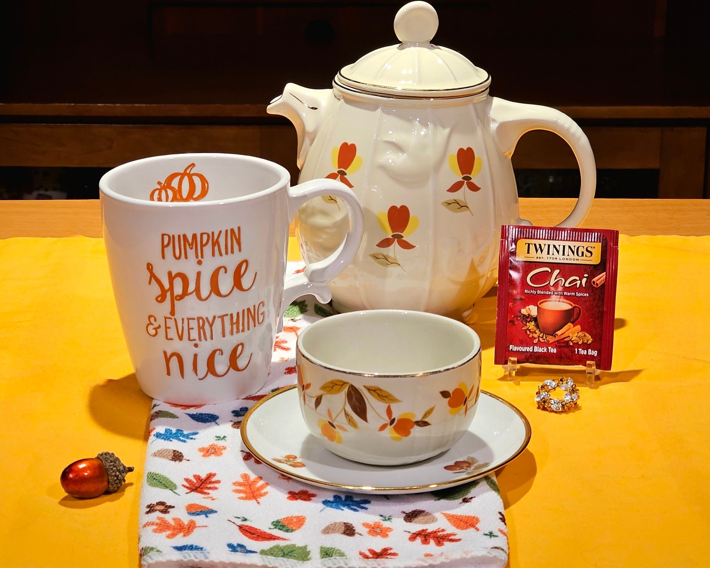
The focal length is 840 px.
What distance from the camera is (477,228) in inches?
26.0

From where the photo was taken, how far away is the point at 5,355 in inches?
25.5

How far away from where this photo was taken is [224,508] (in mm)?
451

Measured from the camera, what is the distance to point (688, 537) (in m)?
0.43

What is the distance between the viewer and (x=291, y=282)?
63 centimetres

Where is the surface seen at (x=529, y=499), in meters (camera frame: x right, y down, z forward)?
(0.10, 0.12, 0.47)

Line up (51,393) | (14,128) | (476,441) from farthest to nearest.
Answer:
1. (14,128)
2. (51,393)
3. (476,441)

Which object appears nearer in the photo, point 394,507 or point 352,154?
point 394,507

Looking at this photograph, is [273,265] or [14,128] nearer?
[273,265]

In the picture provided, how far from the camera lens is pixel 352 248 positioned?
63 cm

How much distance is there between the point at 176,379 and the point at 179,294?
0.07 meters

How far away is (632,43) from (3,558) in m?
1.90

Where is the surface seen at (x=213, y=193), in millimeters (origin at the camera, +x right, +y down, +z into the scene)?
(-108, -69, 637)

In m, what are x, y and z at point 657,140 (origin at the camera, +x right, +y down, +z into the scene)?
(0.55, -0.26, 1.52)

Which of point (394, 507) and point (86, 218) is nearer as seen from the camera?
point (394, 507)

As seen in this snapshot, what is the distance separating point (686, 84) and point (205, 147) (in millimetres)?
936

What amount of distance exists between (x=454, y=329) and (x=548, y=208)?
52 cm

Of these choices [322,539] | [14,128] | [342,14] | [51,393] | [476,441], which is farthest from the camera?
[342,14]

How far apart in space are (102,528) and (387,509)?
0.49ft

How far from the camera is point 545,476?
49 centimetres

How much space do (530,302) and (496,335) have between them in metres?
0.04

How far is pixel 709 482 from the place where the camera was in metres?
0.48

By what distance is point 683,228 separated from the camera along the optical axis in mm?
924
